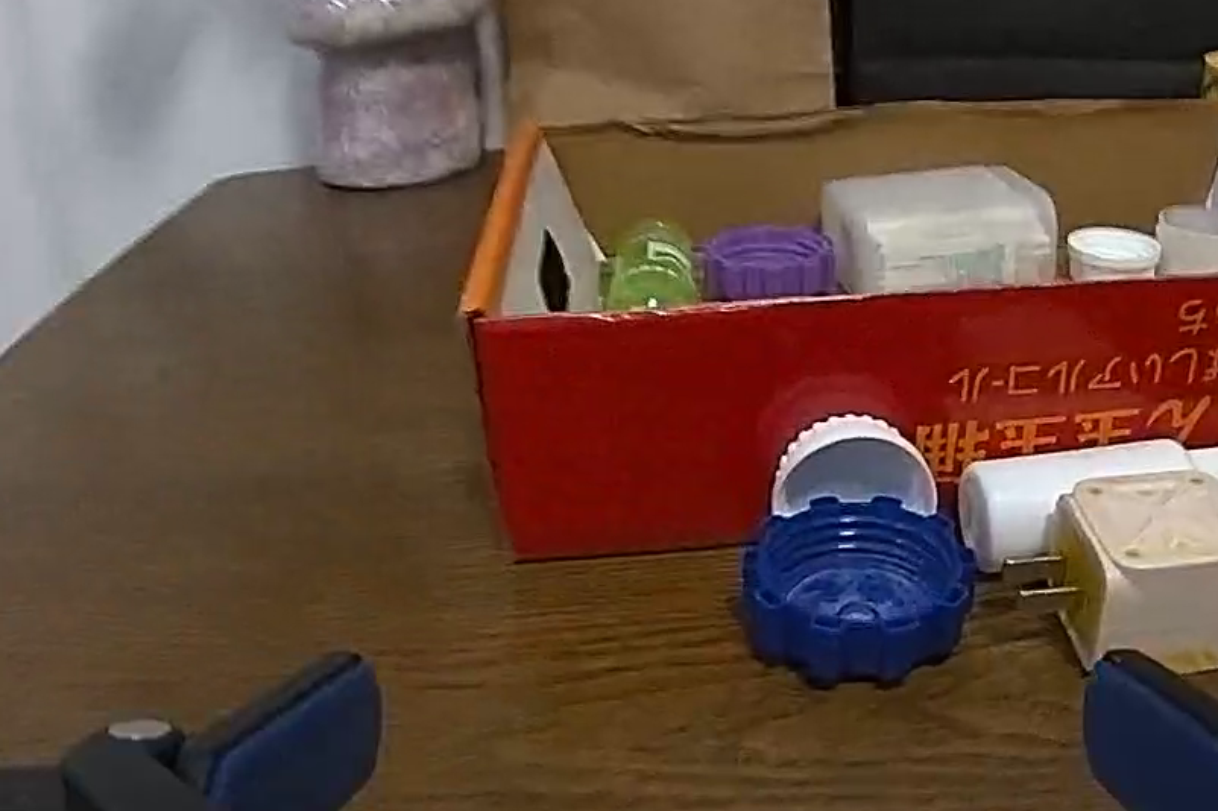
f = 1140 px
<question>A curtain is raised over the photo from its bottom edge. Which of the blue ridged cap at (846, 586) or the white cap at (855, 456) gets covered first?</question>
<answer>The blue ridged cap</answer>
<question>Suppose a light puff of air blows the green bottle at (652, 271) slightly toward the camera's left. Do the green bottle at (652, 271) and the blue ridged cap at (846, 586) end up further apart or closer together?</question>
<answer>Further apart</answer>
<question>Which has fewer pixel columns between it and the image's right edge: the white cap at (855, 456) or the green bottle at (652, 271)?</question>
<answer>The white cap</answer>
<question>At a constant speed, which of the blue ridged cap at (846, 586) or the green bottle at (652, 271) would the camera reach later if heading straight for it?</question>
<answer>The green bottle</answer>
<question>If you read the image row by row starting at the top edge, which of the blue ridged cap at (846, 586) or the green bottle at (652, 271) comes up first?</question>
<answer>The green bottle</answer>
<question>If the white cap at (855, 456) were shoved to the right across the picture, would it head toward the edge or the middle?</question>
<answer>The edge</answer>
